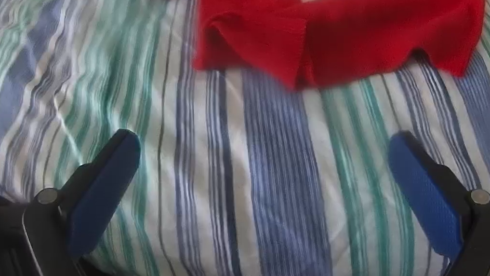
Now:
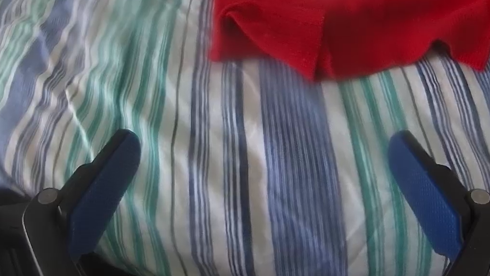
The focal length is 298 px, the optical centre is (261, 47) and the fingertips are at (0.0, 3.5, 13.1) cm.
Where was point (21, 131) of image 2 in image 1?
[11, 138]
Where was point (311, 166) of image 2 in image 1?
[294, 170]
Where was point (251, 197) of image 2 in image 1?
[236, 201]
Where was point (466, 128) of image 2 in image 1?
[446, 132]
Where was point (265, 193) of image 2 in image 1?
[249, 198]
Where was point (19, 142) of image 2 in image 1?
[9, 149]
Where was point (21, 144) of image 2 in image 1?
[11, 152]
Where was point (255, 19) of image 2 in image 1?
[238, 29]
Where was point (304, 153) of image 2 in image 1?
[286, 159]
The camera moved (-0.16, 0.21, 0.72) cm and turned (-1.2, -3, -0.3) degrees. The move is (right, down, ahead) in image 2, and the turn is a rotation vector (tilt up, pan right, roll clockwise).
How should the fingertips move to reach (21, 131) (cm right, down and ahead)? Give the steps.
Same point in image 1: (11, 138)
Lens distortion: too large to triangulate
Depth ≈ 22.0 cm
Right of the camera ≈ -24.5 cm
Down from the camera ≈ 8.5 cm
From the fingertips = (right, down, depth) - fingertips = (-24.5, 8.5, 22.0) - (0.0, 3.5, 13.1) = (-24.5, 5.0, 8.9) cm
Between the fingers? no
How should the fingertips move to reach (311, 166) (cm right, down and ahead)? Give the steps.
Same point in image 1: (294, 170)
Lens distortion: small
Without the rotation = (294, 170) rotated by (1.2, 3, 0.3) degrees = (309, 164)
Shift in x = 309 - 311 = -2 px, too small to triangulate
Depth ≈ 19.7 cm
Right of the camera ≈ 3.5 cm
Down from the camera ≈ 8.4 cm
From the fingertips = (right, down, depth) - fingertips = (3.5, 8.4, 19.7) - (0.0, 3.5, 13.1) = (3.5, 4.9, 6.6) cm
Between the fingers? no
